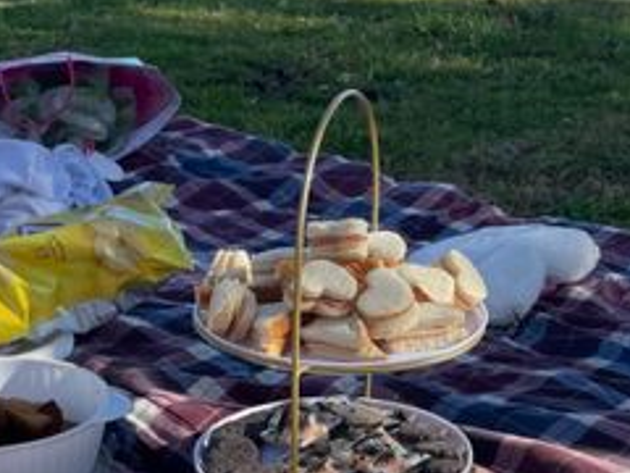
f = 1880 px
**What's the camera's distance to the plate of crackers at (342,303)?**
~134 centimeters.

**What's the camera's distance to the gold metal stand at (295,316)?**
~128 centimeters.

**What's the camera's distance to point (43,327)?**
~175 centimeters.

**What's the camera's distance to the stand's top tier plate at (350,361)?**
~131 centimeters.

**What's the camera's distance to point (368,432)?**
~152 centimeters.

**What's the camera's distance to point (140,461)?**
~159 centimeters.

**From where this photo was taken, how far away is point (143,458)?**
~159 centimeters.

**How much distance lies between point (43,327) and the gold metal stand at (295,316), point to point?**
~53 centimeters.

